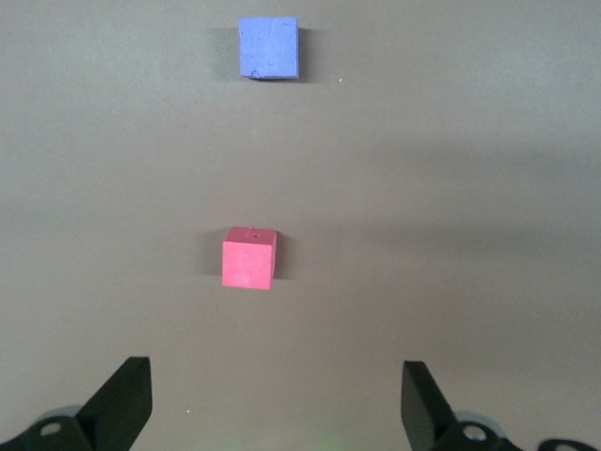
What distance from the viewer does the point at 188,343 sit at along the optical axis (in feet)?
2.04

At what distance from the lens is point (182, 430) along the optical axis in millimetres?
666

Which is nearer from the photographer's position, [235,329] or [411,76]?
[411,76]

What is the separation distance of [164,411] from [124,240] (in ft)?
0.92

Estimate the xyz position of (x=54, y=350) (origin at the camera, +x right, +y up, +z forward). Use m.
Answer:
(-0.365, -0.186, 0.632)

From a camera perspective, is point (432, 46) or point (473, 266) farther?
point (473, 266)

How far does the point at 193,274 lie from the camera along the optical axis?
59.0cm

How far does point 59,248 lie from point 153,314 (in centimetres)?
15.6

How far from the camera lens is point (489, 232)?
559 millimetres

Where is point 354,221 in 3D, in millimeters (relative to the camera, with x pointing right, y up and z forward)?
(72, 5, 561)

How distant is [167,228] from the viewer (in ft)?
1.88

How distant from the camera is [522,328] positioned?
23.46 inches

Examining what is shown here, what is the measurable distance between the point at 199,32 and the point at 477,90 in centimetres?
33.9

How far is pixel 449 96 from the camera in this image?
1.684ft

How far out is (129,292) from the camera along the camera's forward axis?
0.60 metres

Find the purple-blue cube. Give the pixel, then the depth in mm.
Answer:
(269, 48), 449 mm

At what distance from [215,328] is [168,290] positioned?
8.5 centimetres

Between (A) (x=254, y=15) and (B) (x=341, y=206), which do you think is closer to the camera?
(A) (x=254, y=15)

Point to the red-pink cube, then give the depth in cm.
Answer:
(248,256), 51.8 cm
